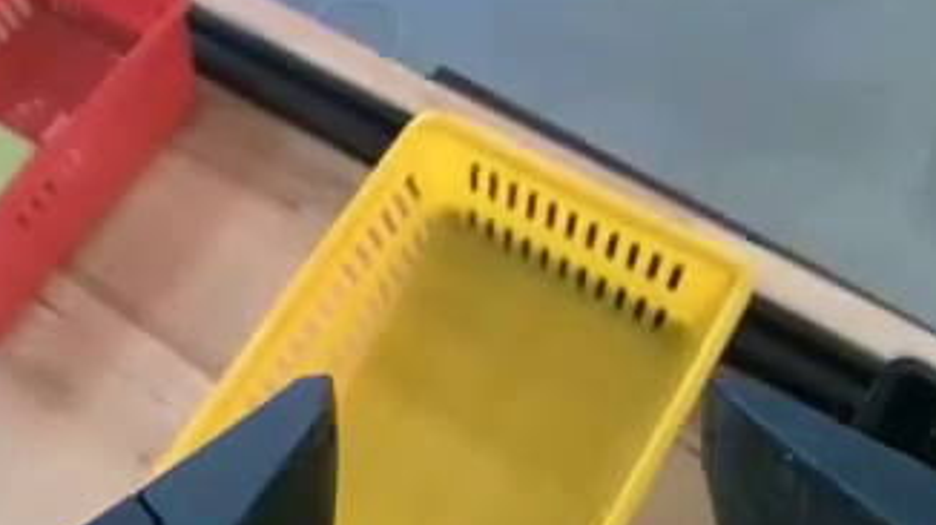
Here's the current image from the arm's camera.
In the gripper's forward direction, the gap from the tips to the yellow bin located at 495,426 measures 17.0 cm.
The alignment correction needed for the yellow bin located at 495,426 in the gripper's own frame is 0.8 cm right and 10.3 cm down.
